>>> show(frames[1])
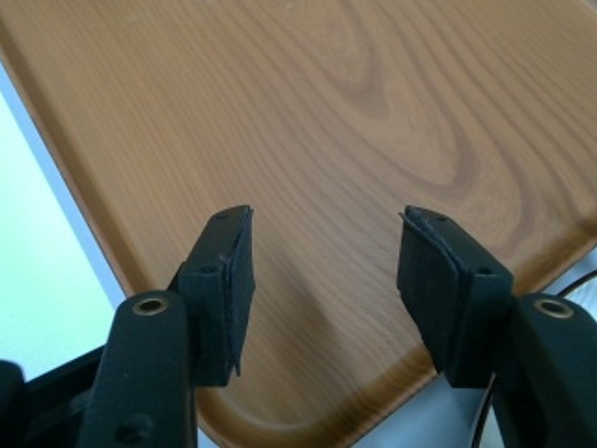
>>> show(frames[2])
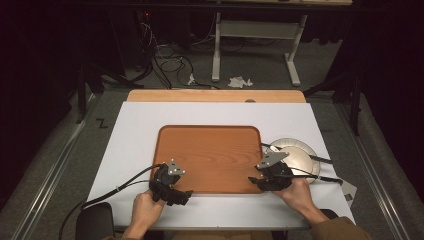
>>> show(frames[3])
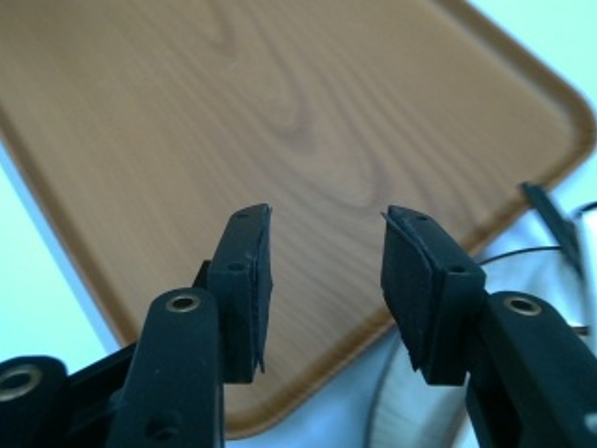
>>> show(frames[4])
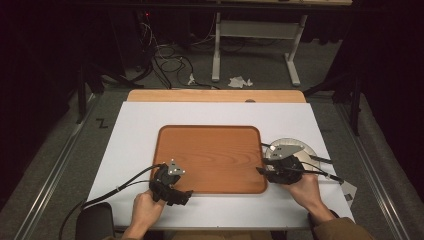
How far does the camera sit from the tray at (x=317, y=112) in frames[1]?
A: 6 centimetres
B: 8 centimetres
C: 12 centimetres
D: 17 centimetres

D

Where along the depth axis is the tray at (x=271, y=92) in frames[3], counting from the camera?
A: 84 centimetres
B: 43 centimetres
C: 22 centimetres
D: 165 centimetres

C

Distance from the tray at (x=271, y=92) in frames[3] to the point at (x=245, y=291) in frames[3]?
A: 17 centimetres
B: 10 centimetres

A

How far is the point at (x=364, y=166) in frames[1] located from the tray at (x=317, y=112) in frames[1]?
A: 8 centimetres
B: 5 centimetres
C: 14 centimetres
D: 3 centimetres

D

